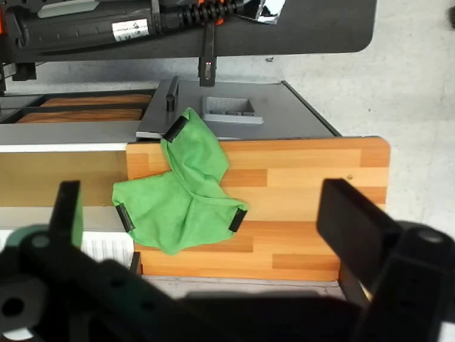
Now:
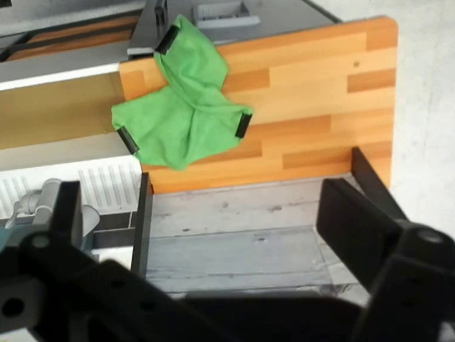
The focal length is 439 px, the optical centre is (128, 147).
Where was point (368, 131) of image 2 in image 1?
hidden
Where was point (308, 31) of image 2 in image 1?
[307, 140]
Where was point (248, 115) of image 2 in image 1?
[243, 211]
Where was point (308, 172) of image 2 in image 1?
[296, 275]
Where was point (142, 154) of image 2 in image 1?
[137, 234]
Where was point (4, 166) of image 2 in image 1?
[0, 224]
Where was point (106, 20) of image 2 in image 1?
[119, 95]
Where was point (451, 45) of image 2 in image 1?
[444, 164]
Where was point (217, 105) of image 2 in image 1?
[214, 197]
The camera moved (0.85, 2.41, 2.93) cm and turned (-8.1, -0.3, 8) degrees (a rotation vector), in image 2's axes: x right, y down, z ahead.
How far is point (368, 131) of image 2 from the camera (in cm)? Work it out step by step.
Same point in image 1: hidden, so can't triangulate
Depth ≈ 66.8 cm
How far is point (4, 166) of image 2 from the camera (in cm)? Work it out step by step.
Same point in image 1: (0, 224)
Lens distortion: small
With the camera's turn undone = (0, 224) rotated by (8.1, 0.3, -8) degrees = (12, 178)
Disparity in y = 178 − 166 = 12 px
Pixels from centre = 178 − 147 = 31 px
Depth = (focal length × move down − pixels from centre × move ahead) ÷ disparity = (439 × 2.41 − 31 × 2.93) ÷ 12 = (1057.99 − 90.83) ÷ 12 = 967.16 ÷ 12 = 80.6 cm
